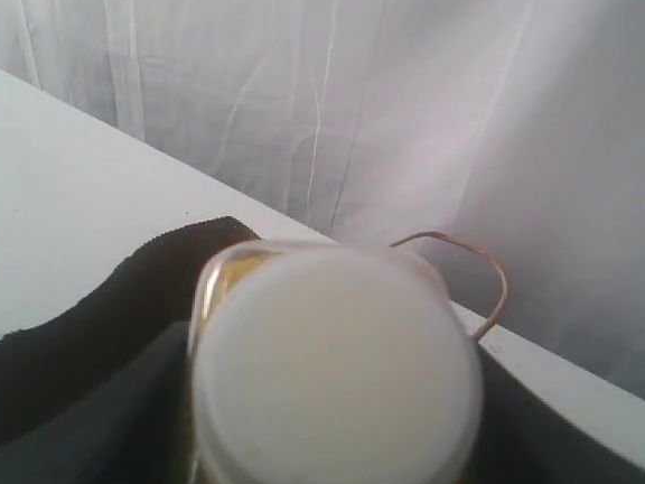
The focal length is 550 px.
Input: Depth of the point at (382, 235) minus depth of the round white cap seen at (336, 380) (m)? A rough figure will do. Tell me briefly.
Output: by 0.66 m
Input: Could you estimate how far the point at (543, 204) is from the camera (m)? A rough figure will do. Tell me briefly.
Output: About 0.59 m from the camera.
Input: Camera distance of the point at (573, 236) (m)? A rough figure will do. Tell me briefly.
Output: About 0.59 m from the camera.
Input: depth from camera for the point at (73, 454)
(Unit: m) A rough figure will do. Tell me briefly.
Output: Approximately 0.07 m.
